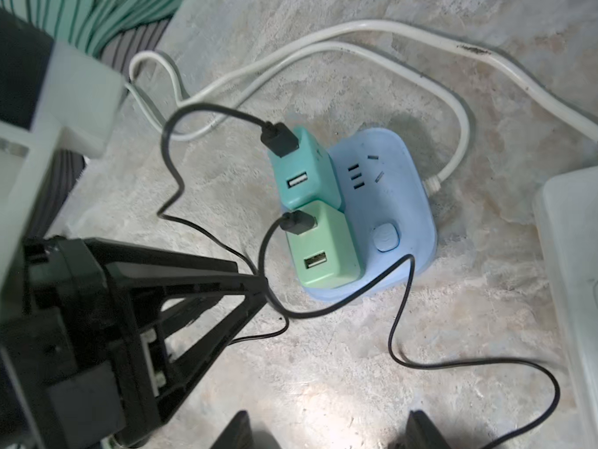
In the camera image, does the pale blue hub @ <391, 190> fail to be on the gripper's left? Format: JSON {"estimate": "yes"}
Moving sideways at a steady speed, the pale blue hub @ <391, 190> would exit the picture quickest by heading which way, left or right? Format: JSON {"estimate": "right"}
